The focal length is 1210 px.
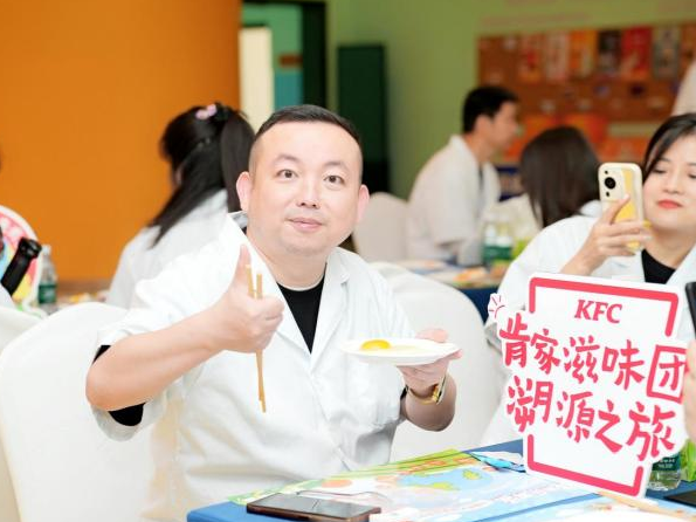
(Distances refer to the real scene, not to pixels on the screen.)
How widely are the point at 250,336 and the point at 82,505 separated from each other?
2.30 feet

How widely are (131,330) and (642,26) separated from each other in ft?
24.4

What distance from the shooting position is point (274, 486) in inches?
83.0

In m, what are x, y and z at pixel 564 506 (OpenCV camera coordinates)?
(0.31, 0.35, 1.75)

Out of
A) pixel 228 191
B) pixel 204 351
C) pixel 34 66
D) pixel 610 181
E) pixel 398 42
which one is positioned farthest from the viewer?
pixel 398 42

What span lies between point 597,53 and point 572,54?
0.70 ft

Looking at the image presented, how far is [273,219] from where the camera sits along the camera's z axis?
2.07m

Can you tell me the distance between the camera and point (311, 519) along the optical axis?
1.64m

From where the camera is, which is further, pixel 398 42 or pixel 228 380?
pixel 398 42

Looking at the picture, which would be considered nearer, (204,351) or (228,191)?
(204,351)

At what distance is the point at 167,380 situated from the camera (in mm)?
1904

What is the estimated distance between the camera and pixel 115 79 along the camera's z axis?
17.5ft

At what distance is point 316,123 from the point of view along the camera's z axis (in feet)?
7.03

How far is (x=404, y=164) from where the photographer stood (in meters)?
10.4

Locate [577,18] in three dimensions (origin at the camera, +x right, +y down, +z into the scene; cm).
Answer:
(172, -182, 914)

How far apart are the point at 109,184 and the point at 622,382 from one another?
4052mm

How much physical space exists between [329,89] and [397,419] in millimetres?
8474

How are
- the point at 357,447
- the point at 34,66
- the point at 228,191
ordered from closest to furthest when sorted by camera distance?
the point at 357,447 → the point at 228,191 → the point at 34,66

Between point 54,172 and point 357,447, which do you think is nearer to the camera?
point 357,447

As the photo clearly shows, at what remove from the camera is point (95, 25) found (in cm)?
525

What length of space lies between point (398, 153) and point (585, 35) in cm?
207

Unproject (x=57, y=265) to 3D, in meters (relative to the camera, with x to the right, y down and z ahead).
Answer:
(-1.33, 0.02, 5.56)

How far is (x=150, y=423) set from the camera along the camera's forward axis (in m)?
2.04
